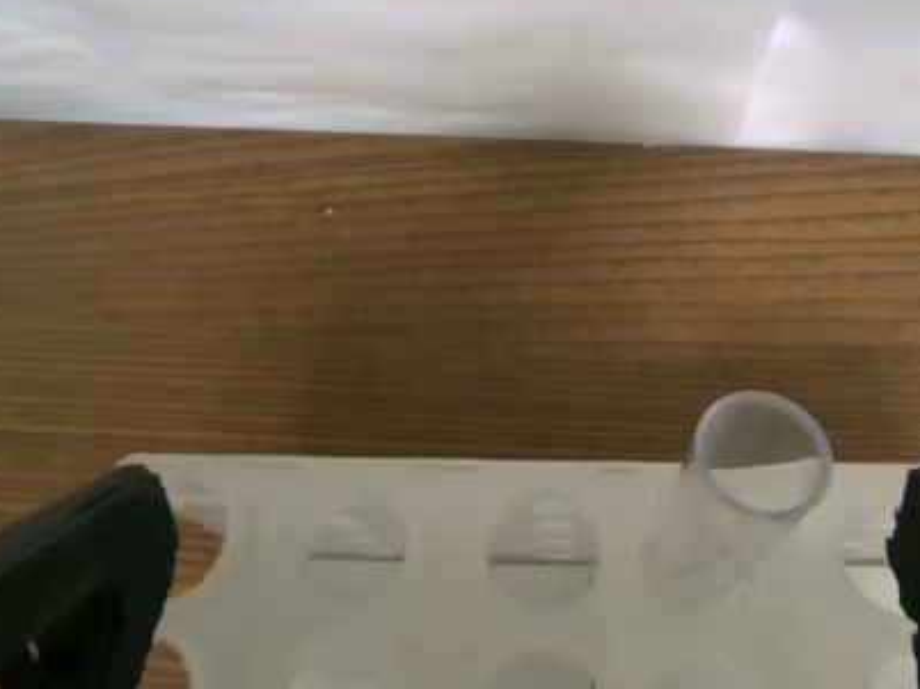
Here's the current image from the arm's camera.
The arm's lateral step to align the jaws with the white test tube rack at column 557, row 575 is 0.3 cm right.
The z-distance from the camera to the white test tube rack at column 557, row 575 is 12.4 cm.
